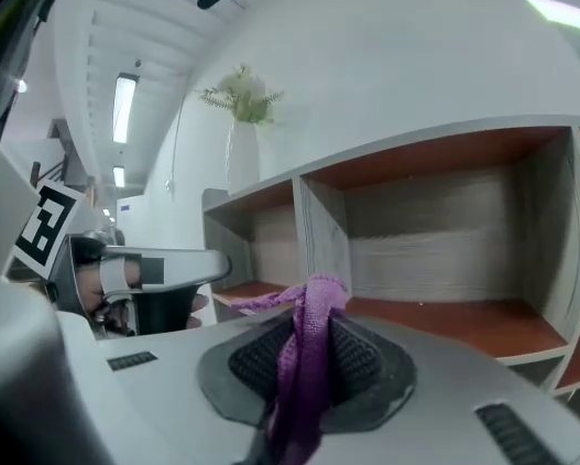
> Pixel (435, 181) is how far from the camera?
~189 mm
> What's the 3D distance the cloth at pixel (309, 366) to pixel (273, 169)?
~415 mm
